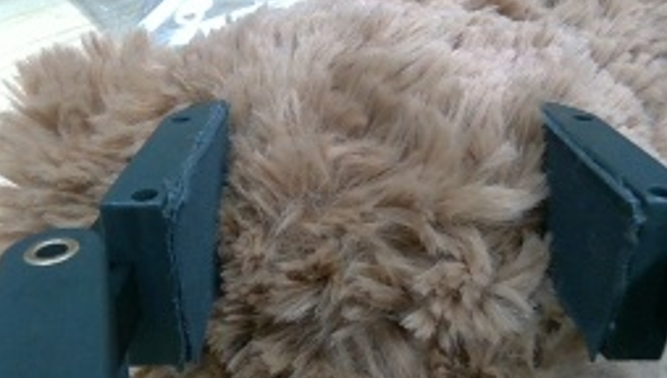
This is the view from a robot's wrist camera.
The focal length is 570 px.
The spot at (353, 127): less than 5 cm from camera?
nope
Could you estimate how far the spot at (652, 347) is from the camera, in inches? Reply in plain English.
The distance from the camera to the spot at (652, 347) is 3.2 in.
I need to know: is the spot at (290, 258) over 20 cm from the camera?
nope
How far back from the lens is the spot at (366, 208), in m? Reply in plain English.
In this image, the depth of the spot at (366, 208) is roughly 0.094 m.
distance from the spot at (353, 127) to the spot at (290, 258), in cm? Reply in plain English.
distance from the spot at (353, 127) to the spot at (290, 258) is roughly 2.5 cm
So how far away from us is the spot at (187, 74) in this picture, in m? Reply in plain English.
The camera is separated from the spot at (187, 74) by 0.116 m.
